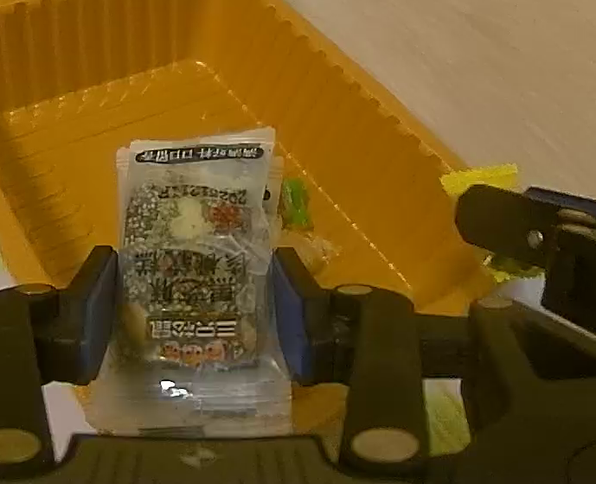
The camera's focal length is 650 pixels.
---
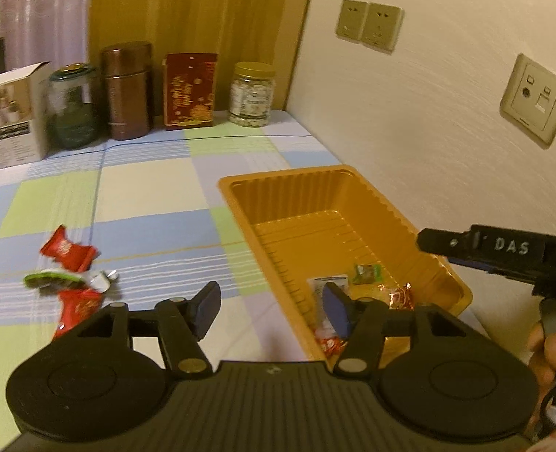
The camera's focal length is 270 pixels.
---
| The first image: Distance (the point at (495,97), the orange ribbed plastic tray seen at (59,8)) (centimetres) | 26 |
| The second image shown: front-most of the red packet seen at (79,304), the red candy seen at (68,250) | red packet |
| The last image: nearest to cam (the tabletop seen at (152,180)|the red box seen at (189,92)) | tabletop |
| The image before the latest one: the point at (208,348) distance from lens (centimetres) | 15 |
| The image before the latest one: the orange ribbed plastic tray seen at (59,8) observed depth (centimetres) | 32 |
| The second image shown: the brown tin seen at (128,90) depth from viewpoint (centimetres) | 42 |
